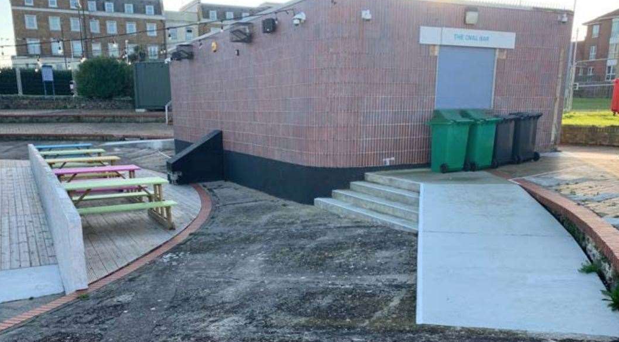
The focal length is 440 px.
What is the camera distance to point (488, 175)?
795 centimetres

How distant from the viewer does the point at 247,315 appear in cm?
424

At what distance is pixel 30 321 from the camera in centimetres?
456

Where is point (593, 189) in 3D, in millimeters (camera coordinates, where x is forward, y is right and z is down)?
(6525, 4143, 272)

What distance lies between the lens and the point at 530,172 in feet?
26.6

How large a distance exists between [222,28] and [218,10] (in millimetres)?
47264

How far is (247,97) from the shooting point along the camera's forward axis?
1046cm

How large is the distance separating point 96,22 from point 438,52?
51.0m

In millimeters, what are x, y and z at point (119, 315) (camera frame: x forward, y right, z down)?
(4457, -1942, 1476)

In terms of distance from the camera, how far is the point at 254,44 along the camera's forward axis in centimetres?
1002

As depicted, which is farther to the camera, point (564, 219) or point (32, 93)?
point (32, 93)

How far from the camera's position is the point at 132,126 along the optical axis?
24554 mm

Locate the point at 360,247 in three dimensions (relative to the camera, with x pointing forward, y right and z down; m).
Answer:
(5.94, 0.68, 1.03)

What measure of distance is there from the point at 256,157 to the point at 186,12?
49.6m

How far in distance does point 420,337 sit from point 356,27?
225 inches

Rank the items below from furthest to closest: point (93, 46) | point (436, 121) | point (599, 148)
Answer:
point (93, 46), point (599, 148), point (436, 121)

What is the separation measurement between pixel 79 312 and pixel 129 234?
2.98 m

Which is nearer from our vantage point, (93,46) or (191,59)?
(191,59)

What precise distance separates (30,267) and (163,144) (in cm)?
1245

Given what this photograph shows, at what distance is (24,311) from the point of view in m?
4.98

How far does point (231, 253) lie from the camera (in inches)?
246

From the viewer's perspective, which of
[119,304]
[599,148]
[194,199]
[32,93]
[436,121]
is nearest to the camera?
[119,304]

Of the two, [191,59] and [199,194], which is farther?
[191,59]
